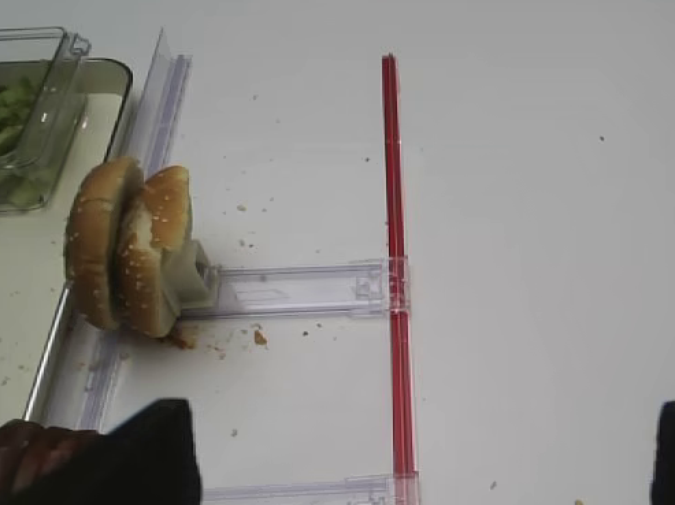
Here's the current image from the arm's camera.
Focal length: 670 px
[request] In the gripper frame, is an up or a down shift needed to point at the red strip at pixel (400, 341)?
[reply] Move down.
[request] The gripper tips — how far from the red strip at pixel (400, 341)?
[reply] 26.6 centimeters from the fingertips.
